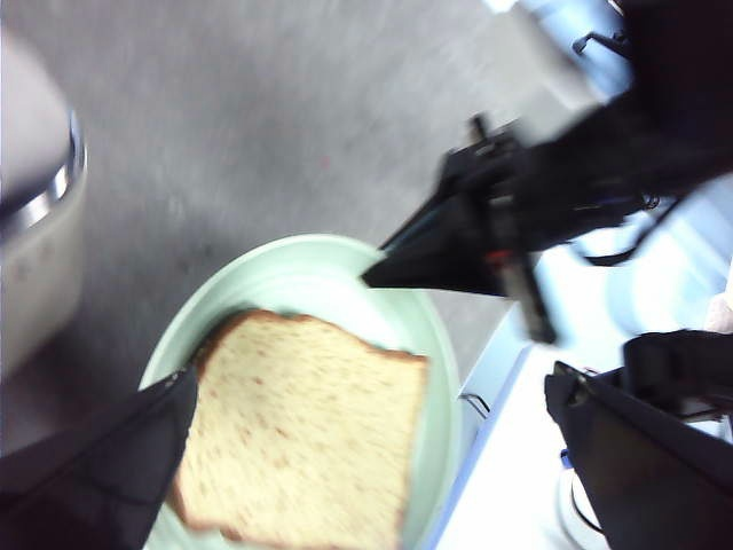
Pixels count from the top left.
**State the up/down offset of the bread @ (304, 435) from the gripper's pointing line in the tool frame. In centimetres, please.**
down 9.3 cm

**After a 6 cm push forward along its pointing axis, is the end effector still shy of the plate @ (288, 258)?**
yes

**I'm aiming for the plate @ (288, 258): left or right from here?**
left

**Which way must you shift to be aligned with the bread @ (304, 435): left or right?**
left

